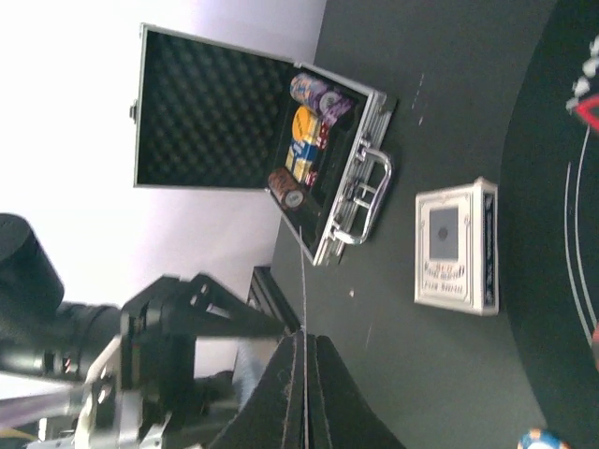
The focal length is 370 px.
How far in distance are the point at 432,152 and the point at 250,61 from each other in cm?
30.0

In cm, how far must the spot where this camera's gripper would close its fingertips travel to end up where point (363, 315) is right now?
31.9

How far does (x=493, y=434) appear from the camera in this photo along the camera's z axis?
25.1 cm

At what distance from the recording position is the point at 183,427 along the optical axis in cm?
24.6

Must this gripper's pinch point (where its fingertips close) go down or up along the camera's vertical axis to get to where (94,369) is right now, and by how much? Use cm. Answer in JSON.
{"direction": "down", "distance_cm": 4.9}

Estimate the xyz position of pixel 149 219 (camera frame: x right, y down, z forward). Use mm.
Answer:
(-250, -11, 624)

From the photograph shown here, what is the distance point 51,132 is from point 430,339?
0.561 meters

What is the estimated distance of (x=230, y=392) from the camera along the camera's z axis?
0.281 m

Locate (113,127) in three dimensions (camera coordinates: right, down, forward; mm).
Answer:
(-274, -148, 547)

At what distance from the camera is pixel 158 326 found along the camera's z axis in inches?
8.94

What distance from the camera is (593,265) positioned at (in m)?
0.201

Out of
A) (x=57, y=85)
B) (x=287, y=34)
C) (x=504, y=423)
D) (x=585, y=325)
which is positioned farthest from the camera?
(x=287, y=34)

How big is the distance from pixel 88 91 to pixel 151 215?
0.688ft

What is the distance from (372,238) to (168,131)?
1.015 ft

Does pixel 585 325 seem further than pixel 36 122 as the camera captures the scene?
No

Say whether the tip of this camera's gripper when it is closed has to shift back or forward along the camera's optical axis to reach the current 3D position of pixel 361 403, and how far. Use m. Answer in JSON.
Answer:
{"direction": "back", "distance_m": 0.037}

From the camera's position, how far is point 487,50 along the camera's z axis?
0.274 metres

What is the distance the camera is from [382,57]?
1.299ft

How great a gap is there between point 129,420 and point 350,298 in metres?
0.283

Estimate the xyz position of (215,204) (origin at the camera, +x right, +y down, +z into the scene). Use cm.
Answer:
(-14.3, -3.8, 65.6)

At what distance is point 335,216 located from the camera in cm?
41.0

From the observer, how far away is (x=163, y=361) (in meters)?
0.236

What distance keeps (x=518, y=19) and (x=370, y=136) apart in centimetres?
15.4

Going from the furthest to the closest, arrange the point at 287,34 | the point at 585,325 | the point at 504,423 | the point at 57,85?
1. the point at 287,34
2. the point at 57,85
3. the point at 504,423
4. the point at 585,325

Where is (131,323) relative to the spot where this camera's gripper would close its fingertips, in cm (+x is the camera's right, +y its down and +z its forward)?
(-10.7, 2.8, 13.5)

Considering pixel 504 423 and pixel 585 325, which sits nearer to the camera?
pixel 585 325
